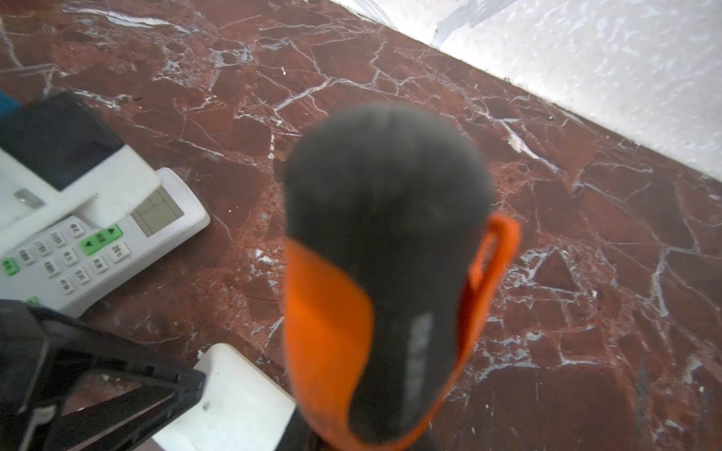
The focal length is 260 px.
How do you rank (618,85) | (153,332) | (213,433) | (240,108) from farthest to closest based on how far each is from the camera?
(618,85), (240,108), (153,332), (213,433)

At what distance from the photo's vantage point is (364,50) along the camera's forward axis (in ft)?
1.09

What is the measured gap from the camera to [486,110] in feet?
1.08

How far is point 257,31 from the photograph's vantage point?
31.0 centimetres

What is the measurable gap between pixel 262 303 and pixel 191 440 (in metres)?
0.08

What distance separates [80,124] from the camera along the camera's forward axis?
9.6 cm

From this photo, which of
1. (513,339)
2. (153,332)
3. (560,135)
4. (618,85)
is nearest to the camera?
(153,332)

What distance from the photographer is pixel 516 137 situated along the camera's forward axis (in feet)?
1.04

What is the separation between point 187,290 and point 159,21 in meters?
0.29

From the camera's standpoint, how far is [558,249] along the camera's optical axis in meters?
0.26

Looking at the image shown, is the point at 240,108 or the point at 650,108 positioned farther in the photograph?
the point at 650,108

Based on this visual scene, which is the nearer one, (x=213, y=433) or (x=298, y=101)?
(x=213, y=433)

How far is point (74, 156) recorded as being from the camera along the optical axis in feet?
0.31

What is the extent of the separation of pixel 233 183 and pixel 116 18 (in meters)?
0.24

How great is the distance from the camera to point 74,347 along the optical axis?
89 mm

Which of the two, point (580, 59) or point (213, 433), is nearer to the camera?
point (213, 433)

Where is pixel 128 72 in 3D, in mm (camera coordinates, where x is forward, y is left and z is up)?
(249, 228, 140)

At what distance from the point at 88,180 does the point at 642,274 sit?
1.394 ft

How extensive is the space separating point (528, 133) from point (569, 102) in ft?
0.44

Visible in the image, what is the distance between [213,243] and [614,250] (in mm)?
381

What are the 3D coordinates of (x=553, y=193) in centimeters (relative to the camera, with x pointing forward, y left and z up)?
(29.1, -21.0, 3.2)

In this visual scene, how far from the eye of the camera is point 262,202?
221 mm

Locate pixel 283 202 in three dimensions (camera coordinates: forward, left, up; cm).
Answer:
(22.4, 6.7, 1.8)
